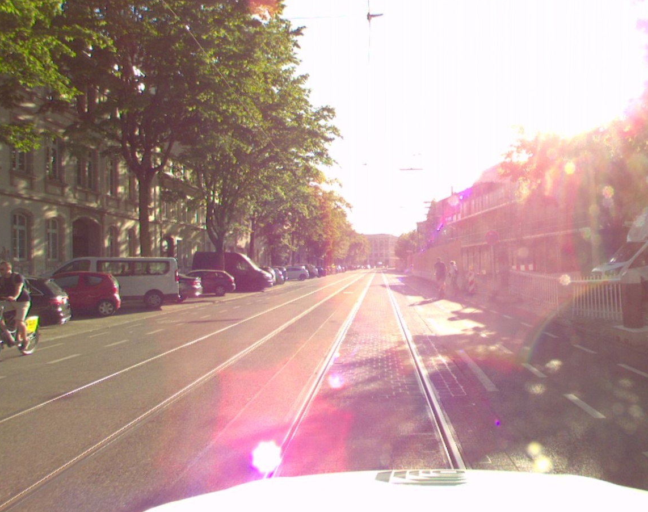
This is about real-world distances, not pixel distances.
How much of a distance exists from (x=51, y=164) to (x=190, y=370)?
22187 mm

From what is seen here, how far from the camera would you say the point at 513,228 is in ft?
143

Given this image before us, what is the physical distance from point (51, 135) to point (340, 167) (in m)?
19.7

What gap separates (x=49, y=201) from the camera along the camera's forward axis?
26.4 metres

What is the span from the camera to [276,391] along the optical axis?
681 cm

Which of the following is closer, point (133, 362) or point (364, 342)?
point (133, 362)

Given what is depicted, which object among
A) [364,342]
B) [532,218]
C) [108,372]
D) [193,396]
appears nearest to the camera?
[193,396]

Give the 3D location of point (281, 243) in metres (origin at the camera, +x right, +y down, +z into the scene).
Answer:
(-3.43, -1.07, 51.47)

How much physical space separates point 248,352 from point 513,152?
19.4 meters

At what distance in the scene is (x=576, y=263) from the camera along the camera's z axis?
24136mm

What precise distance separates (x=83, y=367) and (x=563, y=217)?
3173 cm

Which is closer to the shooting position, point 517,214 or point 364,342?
point 364,342

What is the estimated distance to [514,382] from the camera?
6848mm

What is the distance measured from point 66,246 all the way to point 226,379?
22.6 m

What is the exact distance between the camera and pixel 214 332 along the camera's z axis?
13.7m

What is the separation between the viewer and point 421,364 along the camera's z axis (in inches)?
331

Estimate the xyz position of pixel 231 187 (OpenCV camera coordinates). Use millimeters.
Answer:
(-4997, -3883, 32991)

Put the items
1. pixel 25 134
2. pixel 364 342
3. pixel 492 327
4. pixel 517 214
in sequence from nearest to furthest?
pixel 364 342 → pixel 492 327 → pixel 25 134 → pixel 517 214

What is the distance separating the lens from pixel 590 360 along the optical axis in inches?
327

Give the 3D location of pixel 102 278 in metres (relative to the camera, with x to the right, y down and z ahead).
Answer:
(-7.11, 0.77, 19.75)

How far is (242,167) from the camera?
33992 mm

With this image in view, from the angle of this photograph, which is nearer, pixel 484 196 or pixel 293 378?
pixel 293 378

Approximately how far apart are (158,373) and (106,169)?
26009 mm
